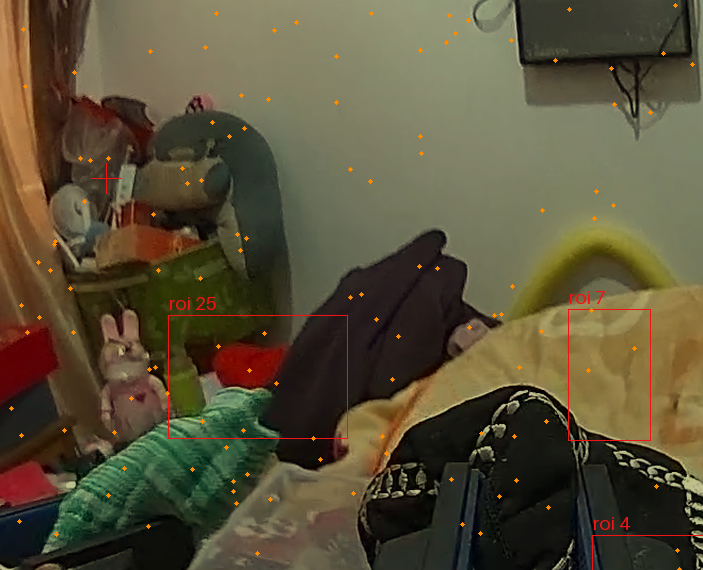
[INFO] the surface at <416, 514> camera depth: 12.3 cm.
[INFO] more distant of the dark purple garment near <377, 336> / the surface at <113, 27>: The surface at <113, 27>.
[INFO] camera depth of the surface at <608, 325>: 79.7 cm.
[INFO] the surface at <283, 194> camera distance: 193.2 cm.
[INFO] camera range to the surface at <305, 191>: 189.4 cm.
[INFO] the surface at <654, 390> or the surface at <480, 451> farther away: The surface at <654, 390>.
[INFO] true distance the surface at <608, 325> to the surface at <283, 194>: 129.2 cm.
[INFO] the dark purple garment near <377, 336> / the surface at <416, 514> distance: 83.7 cm.
